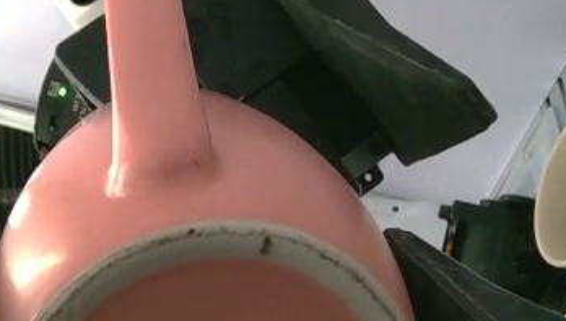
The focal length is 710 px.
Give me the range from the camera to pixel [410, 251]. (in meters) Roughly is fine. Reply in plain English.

From the viewpoint of this photo, pixel [410, 251] is 0.12 m away.

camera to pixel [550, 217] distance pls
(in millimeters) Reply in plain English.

Relative to the camera, pixel [550, 217] sits at a depth of 443 mm.

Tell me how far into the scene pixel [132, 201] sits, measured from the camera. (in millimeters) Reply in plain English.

Pixel [132, 201] lies at roughly 95 mm from the camera.

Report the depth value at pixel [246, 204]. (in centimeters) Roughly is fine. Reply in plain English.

Along the camera's viewing axis, pixel [246, 204] is 9 cm out.

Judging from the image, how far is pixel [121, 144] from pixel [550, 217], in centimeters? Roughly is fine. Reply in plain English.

As the crow flies, pixel [121, 144] to pixel [550, 217] is 39 cm.

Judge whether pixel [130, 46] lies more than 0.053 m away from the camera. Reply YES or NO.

YES

